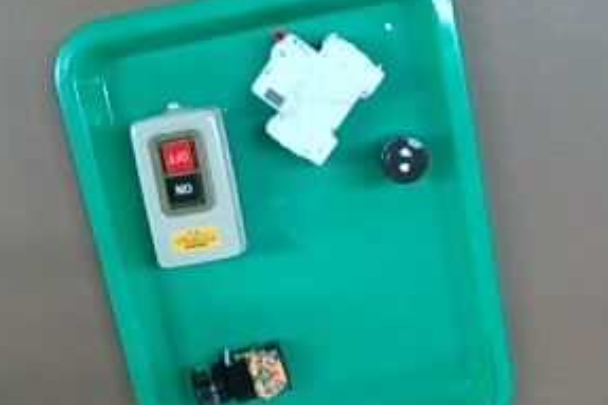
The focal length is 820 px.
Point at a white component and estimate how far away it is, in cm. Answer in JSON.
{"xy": [312, 90], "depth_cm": 52.9}
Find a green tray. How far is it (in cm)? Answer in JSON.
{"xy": [365, 272], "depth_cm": 59.0}
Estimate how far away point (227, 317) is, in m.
0.598
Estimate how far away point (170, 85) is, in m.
0.559
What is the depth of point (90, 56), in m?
0.538
